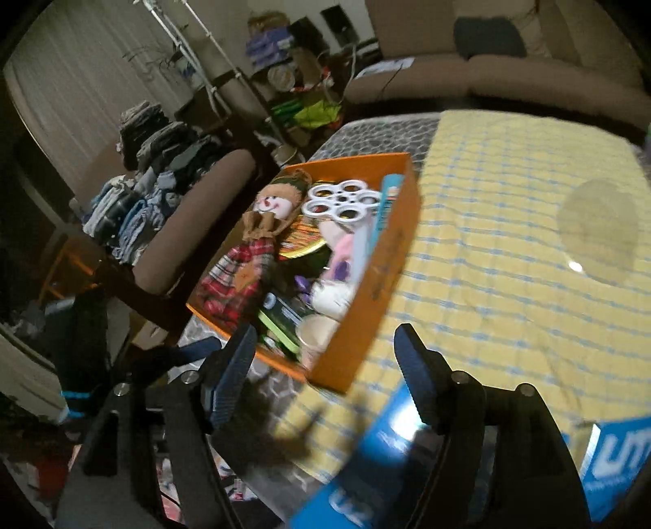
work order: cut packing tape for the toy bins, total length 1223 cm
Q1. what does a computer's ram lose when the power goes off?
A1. the data stored in it

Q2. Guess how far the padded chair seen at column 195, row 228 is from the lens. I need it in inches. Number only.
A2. 33.4

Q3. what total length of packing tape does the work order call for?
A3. 1223 cm

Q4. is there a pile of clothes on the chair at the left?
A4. yes, there is

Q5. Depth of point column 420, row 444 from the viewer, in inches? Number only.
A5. 5.7

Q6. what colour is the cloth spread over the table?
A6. the cloth is mostly yellow.

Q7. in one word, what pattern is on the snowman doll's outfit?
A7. plaid

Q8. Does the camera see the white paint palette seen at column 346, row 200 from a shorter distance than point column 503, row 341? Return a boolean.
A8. false

